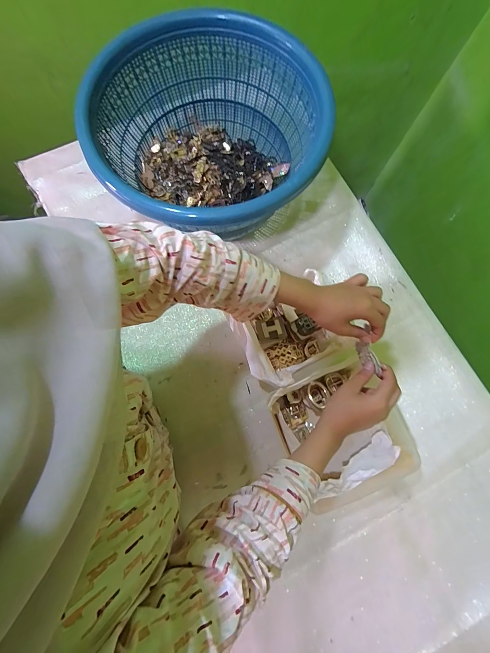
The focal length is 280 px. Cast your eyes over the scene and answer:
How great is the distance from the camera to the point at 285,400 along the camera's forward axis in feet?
1.699

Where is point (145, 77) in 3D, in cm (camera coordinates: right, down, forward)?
(-17.9, -44.9, 51.1)

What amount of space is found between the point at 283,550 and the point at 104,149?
61.5 cm

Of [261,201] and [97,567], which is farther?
[261,201]

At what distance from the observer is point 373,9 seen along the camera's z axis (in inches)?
29.25

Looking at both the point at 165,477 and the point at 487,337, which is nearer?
the point at 165,477

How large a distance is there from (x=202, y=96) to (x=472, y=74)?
802mm

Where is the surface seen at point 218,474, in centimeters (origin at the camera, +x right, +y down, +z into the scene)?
(-4.7, 26.0, 50.0)

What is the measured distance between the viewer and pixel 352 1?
73.2cm

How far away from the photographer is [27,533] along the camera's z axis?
13.1 centimetres

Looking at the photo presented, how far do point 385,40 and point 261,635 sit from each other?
1402mm

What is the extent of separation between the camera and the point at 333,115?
42.9 cm

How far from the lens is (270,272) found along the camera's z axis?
0.354 meters

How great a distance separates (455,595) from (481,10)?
133.6 cm

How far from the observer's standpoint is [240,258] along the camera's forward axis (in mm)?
334

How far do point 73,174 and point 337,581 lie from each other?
935 mm

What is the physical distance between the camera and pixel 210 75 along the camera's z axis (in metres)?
0.550

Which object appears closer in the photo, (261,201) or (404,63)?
(261,201)

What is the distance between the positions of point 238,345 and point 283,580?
1.300 feet

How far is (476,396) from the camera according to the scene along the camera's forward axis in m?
0.527

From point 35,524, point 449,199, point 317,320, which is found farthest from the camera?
point 449,199

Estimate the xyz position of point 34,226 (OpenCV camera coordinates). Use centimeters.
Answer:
(-16.1, -7.6, 21.8)

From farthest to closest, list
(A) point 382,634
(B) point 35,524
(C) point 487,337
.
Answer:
1. (C) point 487,337
2. (A) point 382,634
3. (B) point 35,524
